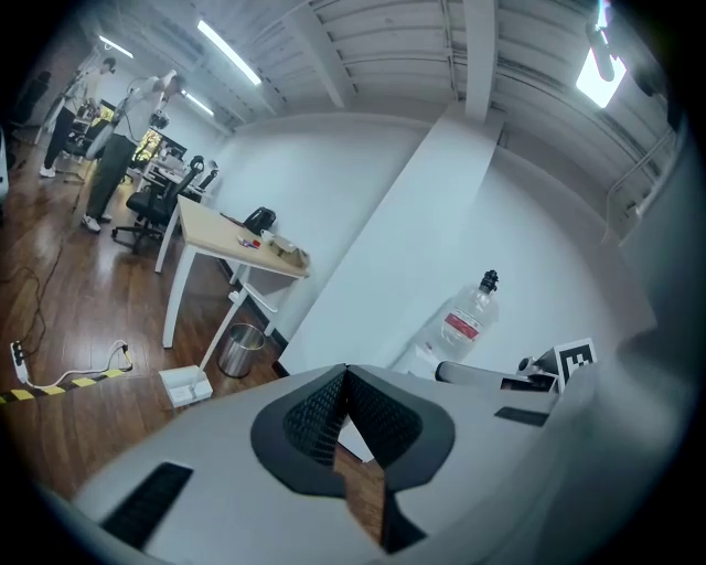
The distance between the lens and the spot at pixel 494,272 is 0.8 metres.
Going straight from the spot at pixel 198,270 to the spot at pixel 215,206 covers 1.9 metres.
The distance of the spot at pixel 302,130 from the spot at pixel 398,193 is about 2.2 metres.
